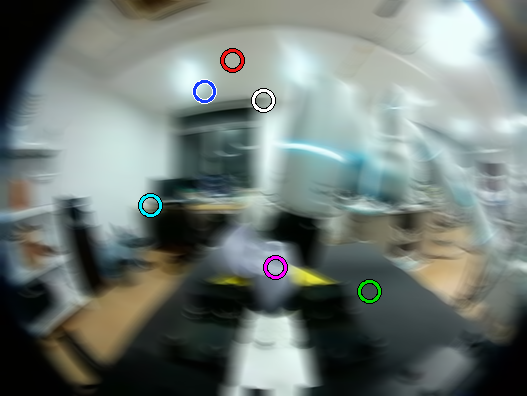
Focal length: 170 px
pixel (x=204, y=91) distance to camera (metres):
2.2
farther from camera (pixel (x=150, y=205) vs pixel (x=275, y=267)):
pixel (x=150, y=205)
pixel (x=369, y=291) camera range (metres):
0.3
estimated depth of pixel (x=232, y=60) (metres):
1.5
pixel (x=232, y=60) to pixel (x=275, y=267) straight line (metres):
2.3
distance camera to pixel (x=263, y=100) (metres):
2.7
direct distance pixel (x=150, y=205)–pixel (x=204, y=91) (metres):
2.0
